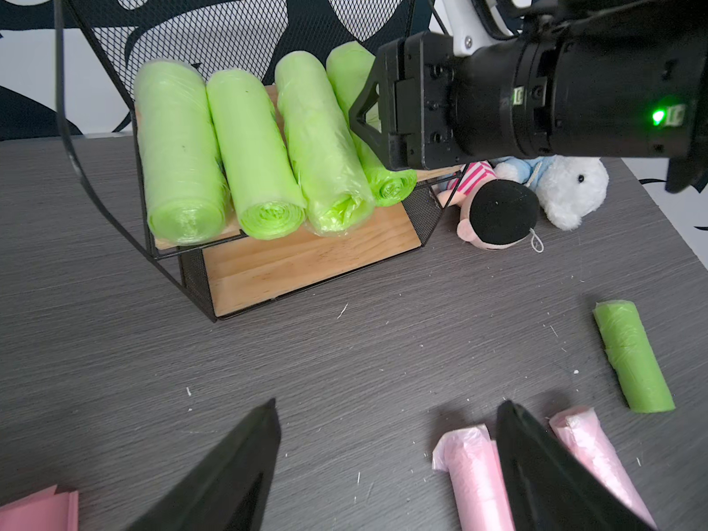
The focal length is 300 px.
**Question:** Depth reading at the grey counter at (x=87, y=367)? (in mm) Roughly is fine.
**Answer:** 352

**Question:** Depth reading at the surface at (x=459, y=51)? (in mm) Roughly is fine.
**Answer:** 165

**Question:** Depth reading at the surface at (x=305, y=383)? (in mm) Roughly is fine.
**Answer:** 361

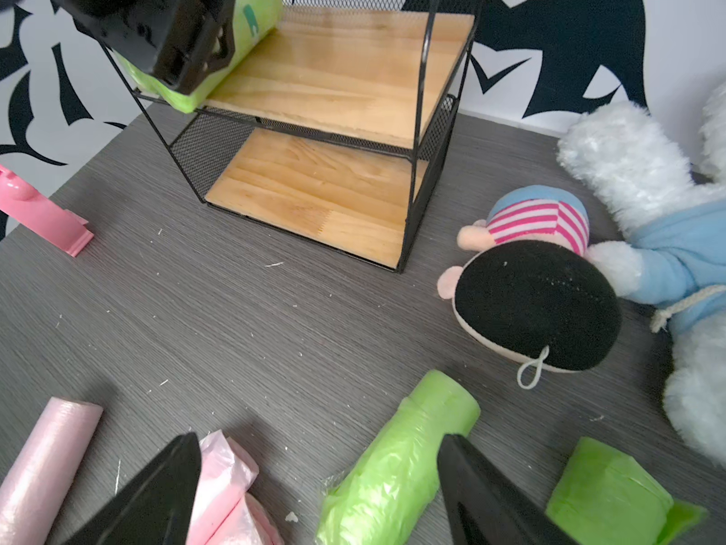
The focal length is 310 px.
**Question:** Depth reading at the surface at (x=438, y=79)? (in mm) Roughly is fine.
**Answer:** 240

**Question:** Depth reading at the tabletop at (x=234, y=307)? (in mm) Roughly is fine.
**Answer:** 346

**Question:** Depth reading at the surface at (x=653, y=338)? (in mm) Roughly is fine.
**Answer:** 313

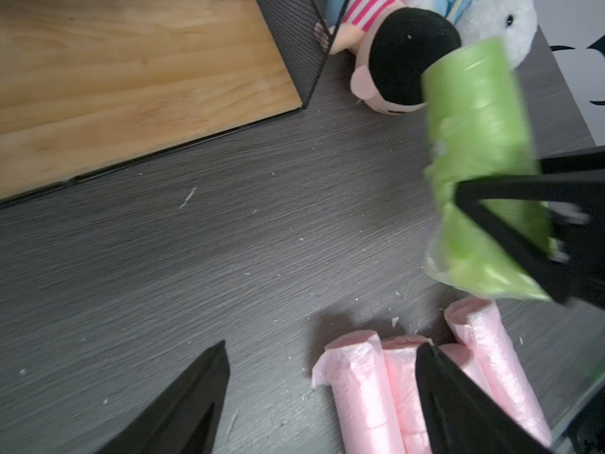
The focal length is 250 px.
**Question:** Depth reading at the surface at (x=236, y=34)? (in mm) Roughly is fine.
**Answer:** 263

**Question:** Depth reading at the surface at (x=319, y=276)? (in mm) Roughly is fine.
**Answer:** 260

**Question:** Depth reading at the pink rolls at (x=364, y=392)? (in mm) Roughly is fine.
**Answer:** 207

